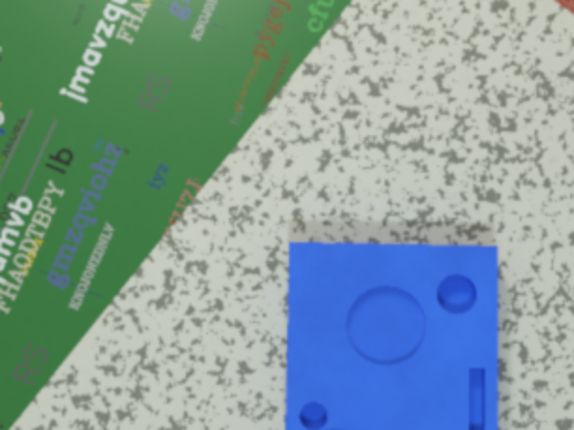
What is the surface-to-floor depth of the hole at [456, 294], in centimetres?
1

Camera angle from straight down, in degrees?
11

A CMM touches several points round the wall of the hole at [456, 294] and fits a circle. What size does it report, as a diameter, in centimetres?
2

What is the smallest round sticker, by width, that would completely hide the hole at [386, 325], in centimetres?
4

